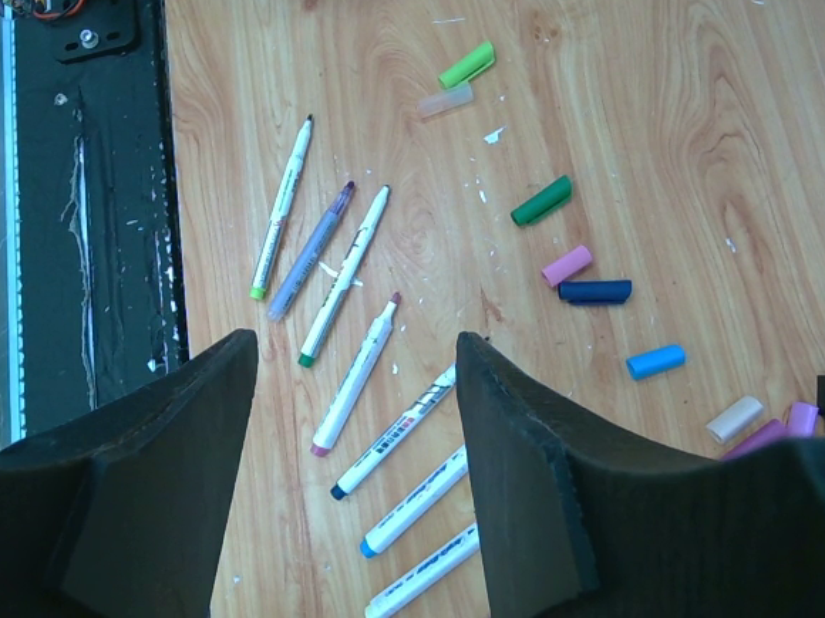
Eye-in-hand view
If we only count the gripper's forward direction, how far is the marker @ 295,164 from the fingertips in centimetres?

22

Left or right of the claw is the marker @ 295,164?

left

